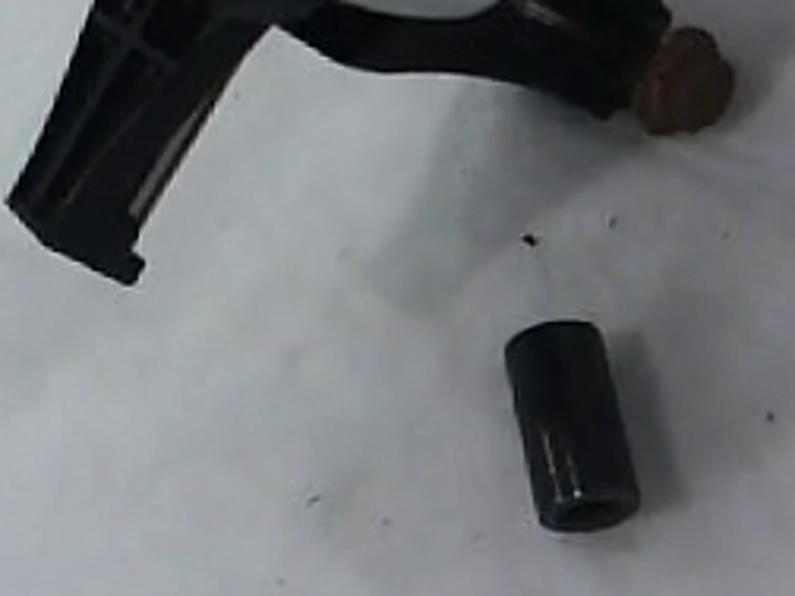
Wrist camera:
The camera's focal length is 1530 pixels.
real length of the sleeve? I need it in inches. Reply in plain English. Estimated 1.5 inches.
How far away does the sleeve sit from the point where this was shot? I need it in inches. Reply in plain English. It's roughly 10.3 inches from the lens.
What gripper opening do I need for the sleeve? I need it in inches. Reply in plain English. I'd estimate 0.7 inches.
